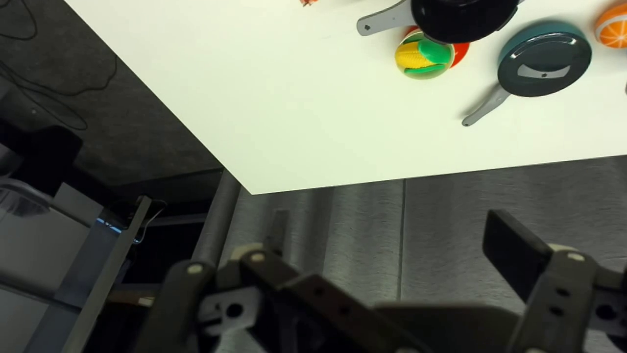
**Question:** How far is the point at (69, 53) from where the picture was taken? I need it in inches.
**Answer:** 71.6 inches

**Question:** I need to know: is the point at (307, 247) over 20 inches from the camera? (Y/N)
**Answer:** Y

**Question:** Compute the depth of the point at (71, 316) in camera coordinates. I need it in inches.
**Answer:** 106.7 inches

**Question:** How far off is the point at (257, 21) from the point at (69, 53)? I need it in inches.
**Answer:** 69.1 inches

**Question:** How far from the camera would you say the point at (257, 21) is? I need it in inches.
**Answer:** 21.9 inches

